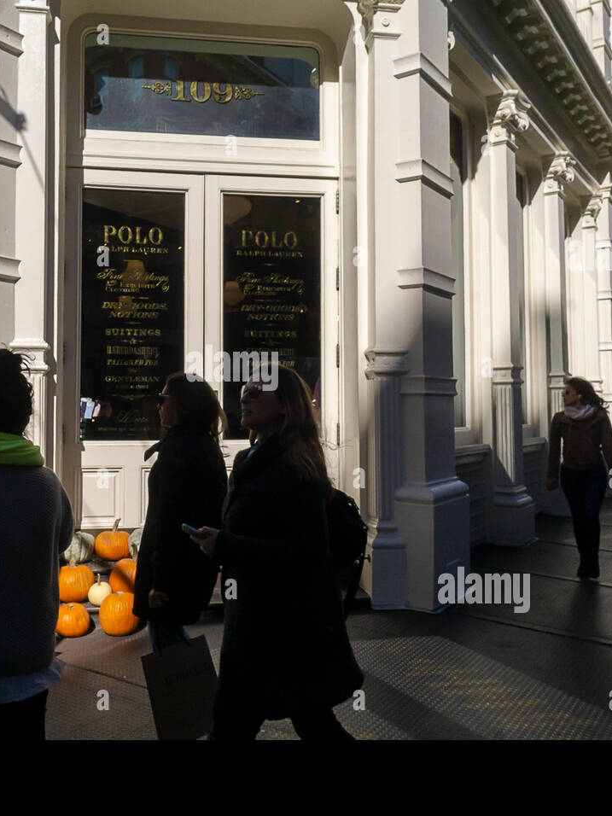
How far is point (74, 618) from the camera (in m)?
4.965
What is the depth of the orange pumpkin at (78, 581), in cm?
544.5
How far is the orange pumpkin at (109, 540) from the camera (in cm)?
594.9
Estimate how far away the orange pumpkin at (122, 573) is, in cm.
537.9
